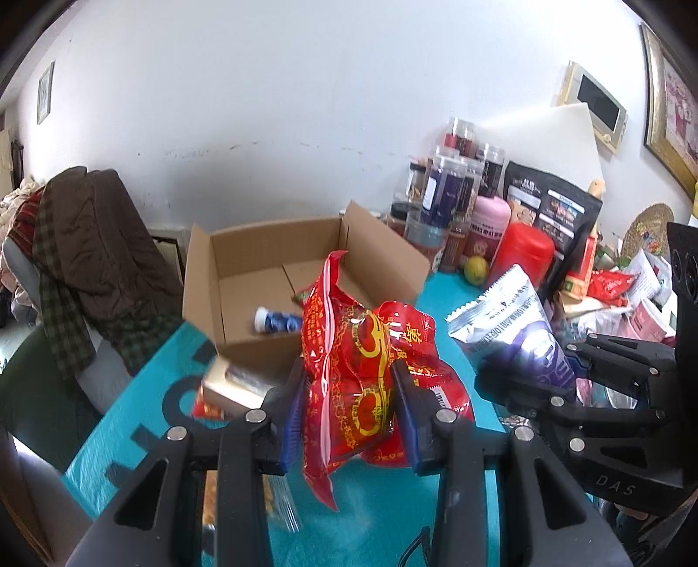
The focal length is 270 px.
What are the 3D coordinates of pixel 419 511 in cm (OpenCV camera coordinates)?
(6.9, 20.8, 18.8)

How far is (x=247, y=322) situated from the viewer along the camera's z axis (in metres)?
0.356

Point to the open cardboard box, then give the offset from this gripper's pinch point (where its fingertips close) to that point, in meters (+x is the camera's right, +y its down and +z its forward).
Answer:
(279, 279), offset (-0.116, -0.062, 0.312)

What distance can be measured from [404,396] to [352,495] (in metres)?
0.188

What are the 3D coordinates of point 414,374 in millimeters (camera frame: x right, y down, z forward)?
(33, 39, 126)

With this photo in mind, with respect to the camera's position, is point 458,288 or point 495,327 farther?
point 458,288

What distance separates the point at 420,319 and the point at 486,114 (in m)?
0.574

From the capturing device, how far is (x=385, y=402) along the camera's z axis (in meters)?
0.100

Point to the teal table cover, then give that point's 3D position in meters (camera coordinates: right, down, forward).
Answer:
(144, 414), at (-0.233, 0.136, 0.218)

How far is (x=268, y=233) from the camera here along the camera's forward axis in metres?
0.424

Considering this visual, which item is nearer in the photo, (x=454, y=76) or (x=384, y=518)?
(x=384, y=518)

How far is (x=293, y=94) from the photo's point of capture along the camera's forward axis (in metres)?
0.493

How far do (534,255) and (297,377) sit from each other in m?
0.430

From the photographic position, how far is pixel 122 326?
54.9 centimetres

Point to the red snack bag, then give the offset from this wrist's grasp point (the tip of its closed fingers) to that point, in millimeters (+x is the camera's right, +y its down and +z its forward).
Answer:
(361, 384), offset (5, -1, -34)

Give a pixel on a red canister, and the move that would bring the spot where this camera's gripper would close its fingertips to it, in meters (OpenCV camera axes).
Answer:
(521,257), offset (0.289, -0.097, 0.245)

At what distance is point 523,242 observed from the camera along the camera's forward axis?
14.49 inches

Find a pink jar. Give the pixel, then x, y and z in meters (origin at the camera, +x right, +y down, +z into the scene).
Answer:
[488, 227], at (0.277, -0.134, 0.465)

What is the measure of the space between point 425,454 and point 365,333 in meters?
0.052

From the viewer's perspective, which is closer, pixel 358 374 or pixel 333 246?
pixel 358 374

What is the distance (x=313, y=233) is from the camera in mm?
461

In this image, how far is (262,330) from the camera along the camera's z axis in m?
0.331
